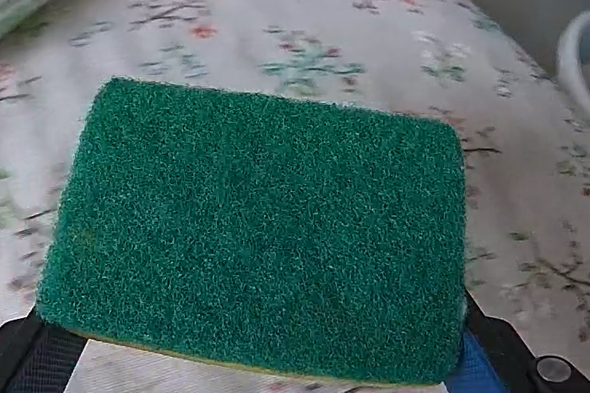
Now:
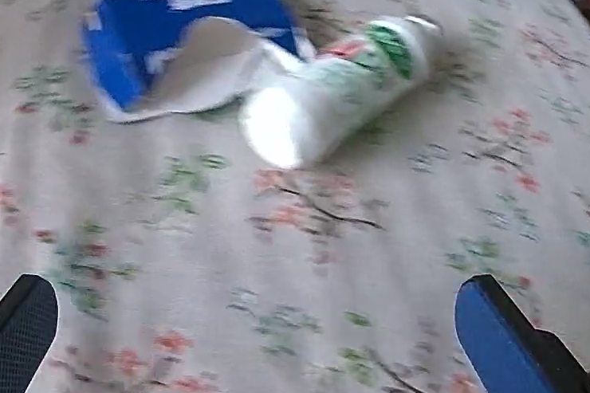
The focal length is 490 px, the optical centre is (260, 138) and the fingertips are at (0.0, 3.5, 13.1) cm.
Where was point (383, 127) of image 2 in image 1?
[50, 20]
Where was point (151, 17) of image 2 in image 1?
out of view
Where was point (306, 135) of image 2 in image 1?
out of view
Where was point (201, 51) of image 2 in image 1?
out of view
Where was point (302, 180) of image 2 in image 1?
out of view
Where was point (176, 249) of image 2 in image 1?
out of view
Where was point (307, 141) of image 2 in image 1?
out of view
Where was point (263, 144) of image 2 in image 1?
out of view
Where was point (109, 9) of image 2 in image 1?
out of view
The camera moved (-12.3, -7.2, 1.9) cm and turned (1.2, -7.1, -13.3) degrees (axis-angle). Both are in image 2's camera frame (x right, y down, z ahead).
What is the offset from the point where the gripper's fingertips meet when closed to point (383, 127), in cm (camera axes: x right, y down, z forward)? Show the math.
Match in image 1: (50, 20)
Lens distortion: too large to triangulate
Depth ≈ 23.1 cm
Right of the camera ≈ 6.0 cm
Down from the camera ≈ -0.5 cm
Offset = (right, down, depth) − fingertips = (6.0, -0.5, 23.1) − (0.0, 3.5, 13.1) = (6.0, -4.0, 10.0) cm
Between the fingers? no
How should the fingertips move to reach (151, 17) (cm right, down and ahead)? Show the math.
Match in image 1: out of view, so can't triangulate
Depth ≈ 22.9 cm
Right of the camera ≈ -5.3 cm
Down from the camera ≈ -5.9 cm
Offset = (right, down, depth) − fingertips = (-5.3, -5.9, 22.9) − (0.0, 3.5, 13.1) = (-5.3, -9.4, 9.8) cm
Between the fingers? no
